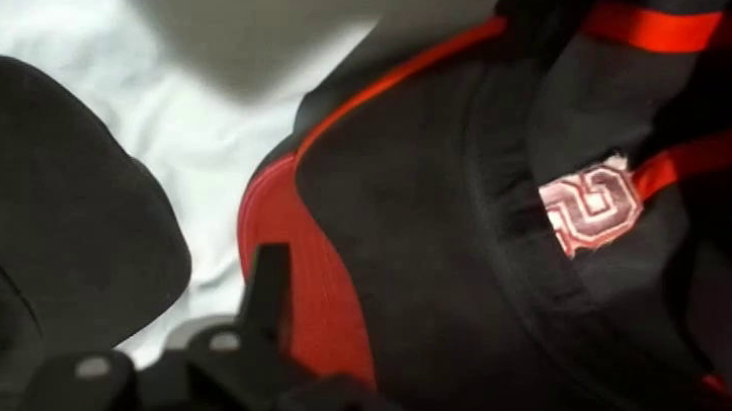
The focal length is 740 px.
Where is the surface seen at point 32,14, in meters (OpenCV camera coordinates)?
(-0.133, -0.076, 0.294)

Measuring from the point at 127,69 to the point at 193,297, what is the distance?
11.6 cm

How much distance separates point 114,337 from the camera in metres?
0.357

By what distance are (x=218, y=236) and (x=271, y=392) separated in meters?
0.253

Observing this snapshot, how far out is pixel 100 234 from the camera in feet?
1.063

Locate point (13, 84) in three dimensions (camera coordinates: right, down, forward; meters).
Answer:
(-0.143, -0.049, 0.299)

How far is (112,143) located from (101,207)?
28mm

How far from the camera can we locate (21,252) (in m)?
0.317

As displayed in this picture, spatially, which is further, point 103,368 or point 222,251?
point 222,251

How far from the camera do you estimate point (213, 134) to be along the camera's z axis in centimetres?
32.5

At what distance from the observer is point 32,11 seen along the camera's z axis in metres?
0.294

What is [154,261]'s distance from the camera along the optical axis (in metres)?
0.339

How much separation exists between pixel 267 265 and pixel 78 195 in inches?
8.00

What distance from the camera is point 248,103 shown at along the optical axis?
322 millimetres

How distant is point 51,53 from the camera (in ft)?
0.987

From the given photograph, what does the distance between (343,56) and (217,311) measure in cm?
14.3

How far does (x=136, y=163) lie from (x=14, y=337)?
0.098 meters

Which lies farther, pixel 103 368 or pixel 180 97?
pixel 180 97

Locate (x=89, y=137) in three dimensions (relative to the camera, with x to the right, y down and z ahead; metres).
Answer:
(-0.117, -0.029, 0.312)

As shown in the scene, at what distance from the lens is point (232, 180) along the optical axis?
335 millimetres
